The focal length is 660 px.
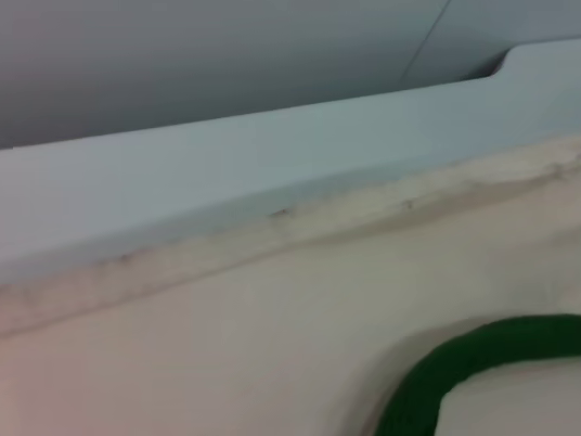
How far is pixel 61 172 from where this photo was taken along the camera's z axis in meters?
0.291

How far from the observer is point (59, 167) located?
29.2 centimetres

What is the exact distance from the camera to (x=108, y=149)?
304 mm

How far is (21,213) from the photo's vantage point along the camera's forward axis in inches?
10.93
